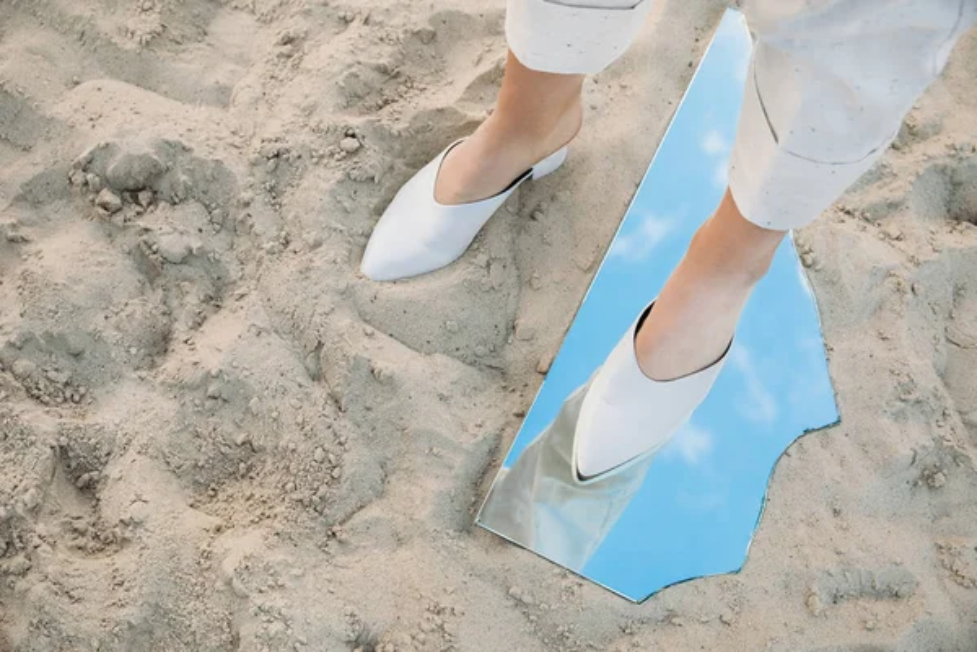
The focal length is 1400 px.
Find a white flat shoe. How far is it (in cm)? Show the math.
Pixel: (433, 224)
Endpoints: (360, 266), (565, 149)
Span in the image = sqrt((565 - 360)^2 + (266 - 149)^2) = 236 px
True span ≈ 24.3 cm
Depth = focal length * true span / span in the image = 1400 * 24.3 / 236 = 144.2 cm
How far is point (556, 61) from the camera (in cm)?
122.3
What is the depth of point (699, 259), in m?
1.259
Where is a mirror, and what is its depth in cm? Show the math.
Pixel: (722, 436)
Endpoints: (619, 592), (741, 20)
Span in the image = sqrt((741 - 619)^2 + (592 - 20)^2) = 585 px
True span ≈ 59.0 cm
Depth = focal length * true span / span in the image = 1400 * 59.0 / 585 = 141.2 cm
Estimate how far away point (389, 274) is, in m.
1.441
